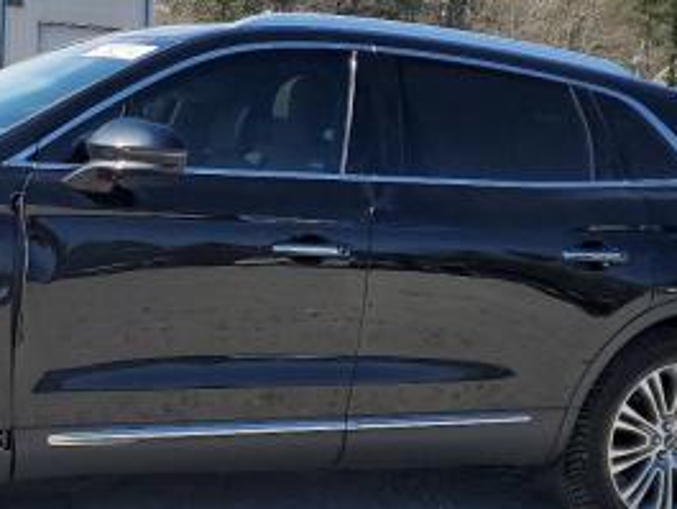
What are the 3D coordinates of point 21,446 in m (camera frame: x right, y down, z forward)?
(-1.02, 0.62, 4.19)

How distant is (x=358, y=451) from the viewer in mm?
4803

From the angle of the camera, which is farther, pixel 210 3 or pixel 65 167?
pixel 210 3

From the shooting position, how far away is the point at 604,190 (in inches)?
208

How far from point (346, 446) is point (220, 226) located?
0.95 m

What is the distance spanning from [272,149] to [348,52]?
0.50 m

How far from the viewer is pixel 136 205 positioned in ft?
14.1

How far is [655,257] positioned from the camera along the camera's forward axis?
530cm

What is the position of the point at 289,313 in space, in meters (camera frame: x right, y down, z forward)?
(-0.17, 0.20, 4.59)

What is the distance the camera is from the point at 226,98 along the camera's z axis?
463 centimetres

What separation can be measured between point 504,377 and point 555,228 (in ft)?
1.93

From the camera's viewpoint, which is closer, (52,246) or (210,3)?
(52,246)

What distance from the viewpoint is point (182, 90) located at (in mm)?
4551

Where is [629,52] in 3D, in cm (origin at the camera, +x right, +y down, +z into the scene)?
(1314, -921, 6325)

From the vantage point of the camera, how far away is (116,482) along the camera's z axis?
537cm

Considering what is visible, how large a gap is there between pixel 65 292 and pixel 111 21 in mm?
35349

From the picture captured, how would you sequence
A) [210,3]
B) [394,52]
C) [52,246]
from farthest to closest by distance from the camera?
1. [210,3]
2. [394,52]
3. [52,246]

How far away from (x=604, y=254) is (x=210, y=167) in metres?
1.60

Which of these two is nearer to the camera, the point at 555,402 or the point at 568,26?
the point at 555,402

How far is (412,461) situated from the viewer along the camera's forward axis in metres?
4.96

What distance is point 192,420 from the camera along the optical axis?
445cm

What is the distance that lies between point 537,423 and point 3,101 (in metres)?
2.33

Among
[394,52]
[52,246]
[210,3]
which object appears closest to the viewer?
[52,246]
